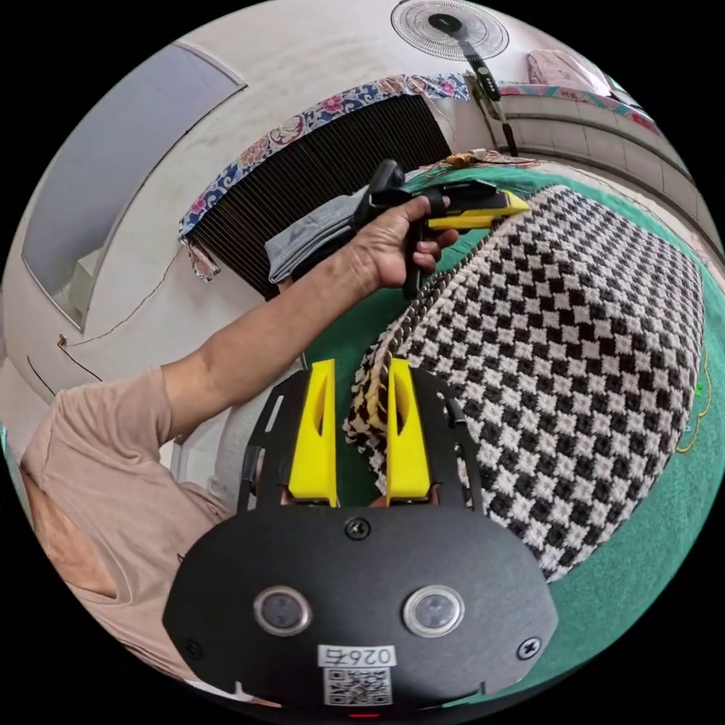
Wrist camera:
(1) Which of these is closer to the viewer: the point at x=205, y=216 or the point at x=404, y=440?
Solution: It's the point at x=404, y=440.
(2) Which of these is closer to the viewer: the point at x=339, y=201 or the point at x=346, y=467?
Solution: It's the point at x=346, y=467.
(3) Which of these is closer to the viewer: the point at x=277, y=513 or the point at x=258, y=261?
Solution: It's the point at x=277, y=513.
(4) I need the actual distance from the point at x=339, y=201 to the point at x=288, y=213, not the on-screen one. Use cm.
Solution: Best guess: 29.7 cm.
(5) Let me check the distance from the point at x=277, y=513 to the point at x=404, y=440. Use cm.
Solution: It comes to 4.9 cm.
(6) Work out how far the point at x=258, y=261 is from the point at x=205, y=216. Use cm.
Solution: Just about 34.3 cm.
(7) does the point at x=288, y=213 exceed 30 cm in distance from the camera
Solution: yes
